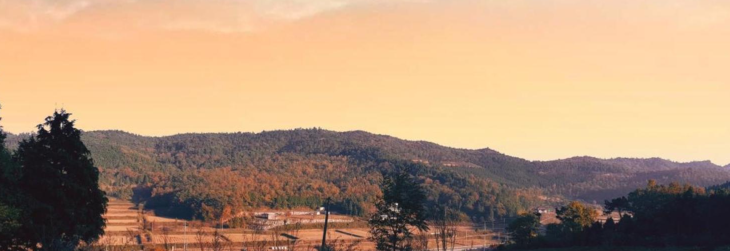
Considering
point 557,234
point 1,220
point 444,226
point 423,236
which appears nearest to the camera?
point 444,226

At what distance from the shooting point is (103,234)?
26.5 m

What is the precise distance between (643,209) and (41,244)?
5057cm

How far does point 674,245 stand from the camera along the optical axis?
48.8 m

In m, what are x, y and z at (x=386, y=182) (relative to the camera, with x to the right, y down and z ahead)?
(1.15, 3.00, 34.06)

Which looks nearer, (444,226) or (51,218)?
(444,226)

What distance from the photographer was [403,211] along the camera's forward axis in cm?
3330

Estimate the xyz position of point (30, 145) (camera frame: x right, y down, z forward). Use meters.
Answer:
(-13.09, 0.81, 26.66)

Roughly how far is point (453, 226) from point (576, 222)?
56.8 m

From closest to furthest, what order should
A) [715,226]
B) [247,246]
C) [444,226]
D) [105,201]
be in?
[444,226] < [247,246] < [105,201] < [715,226]

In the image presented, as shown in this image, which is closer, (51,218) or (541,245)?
(51,218)

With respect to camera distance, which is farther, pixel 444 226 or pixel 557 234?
pixel 557 234

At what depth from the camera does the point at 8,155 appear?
26224mm

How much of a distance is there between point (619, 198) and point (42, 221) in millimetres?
60776

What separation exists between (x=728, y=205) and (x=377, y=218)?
3332cm

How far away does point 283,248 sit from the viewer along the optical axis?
13.7 metres

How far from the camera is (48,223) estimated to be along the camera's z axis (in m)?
25.5

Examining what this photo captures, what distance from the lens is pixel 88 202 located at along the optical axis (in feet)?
87.7

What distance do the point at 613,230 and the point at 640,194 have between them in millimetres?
15216

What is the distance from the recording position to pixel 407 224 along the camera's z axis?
110ft

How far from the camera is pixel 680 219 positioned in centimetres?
5324

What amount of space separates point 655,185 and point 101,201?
205 feet

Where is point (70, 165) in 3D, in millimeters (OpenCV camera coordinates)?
(-11510, 1574, 26462)
